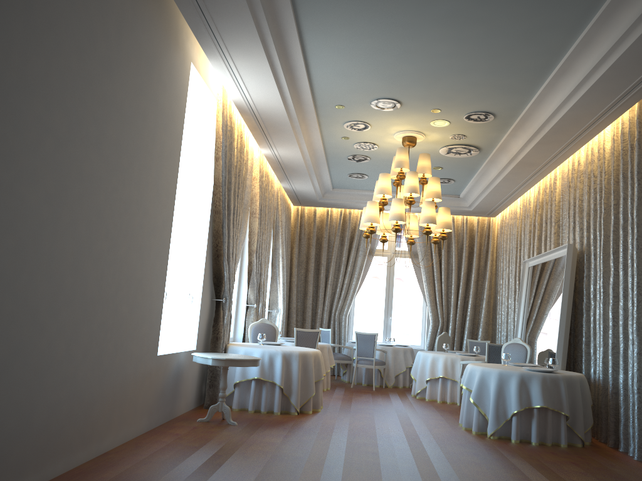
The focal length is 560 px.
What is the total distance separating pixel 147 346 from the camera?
18.3 feet

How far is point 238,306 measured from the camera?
1010 cm

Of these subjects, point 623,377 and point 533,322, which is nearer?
point 623,377

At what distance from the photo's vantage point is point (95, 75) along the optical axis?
13.8 ft

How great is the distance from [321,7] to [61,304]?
3674 millimetres

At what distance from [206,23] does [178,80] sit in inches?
30.2

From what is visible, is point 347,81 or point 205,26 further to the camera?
point 347,81

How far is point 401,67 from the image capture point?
6.65m

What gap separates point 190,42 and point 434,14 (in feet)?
8.86

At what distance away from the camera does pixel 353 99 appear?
7709 mm

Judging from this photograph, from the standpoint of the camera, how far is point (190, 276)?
7348mm

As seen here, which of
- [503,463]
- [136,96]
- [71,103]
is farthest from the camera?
[503,463]

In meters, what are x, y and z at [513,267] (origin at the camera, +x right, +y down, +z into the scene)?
(4.13, 0.57, 11.92)

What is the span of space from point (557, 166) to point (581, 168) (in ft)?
2.30

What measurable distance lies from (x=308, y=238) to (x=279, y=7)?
8.82 metres

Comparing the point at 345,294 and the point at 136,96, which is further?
the point at 345,294

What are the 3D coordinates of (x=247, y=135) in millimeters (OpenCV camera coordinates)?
(-1192, -1714, 9075)

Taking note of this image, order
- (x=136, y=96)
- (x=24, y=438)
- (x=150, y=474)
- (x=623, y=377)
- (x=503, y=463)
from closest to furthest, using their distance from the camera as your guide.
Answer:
1. (x=24, y=438)
2. (x=150, y=474)
3. (x=136, y=96)
4. (x=503, y=463)
5. (x=623, y=377)

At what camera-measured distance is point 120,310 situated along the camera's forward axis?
16.0ft

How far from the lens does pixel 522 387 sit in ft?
22.0

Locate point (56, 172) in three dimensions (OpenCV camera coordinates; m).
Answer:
(-1.79, -0.46, 3.76)

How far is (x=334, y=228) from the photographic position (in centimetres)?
1398

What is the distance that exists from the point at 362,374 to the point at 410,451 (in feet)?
20.0
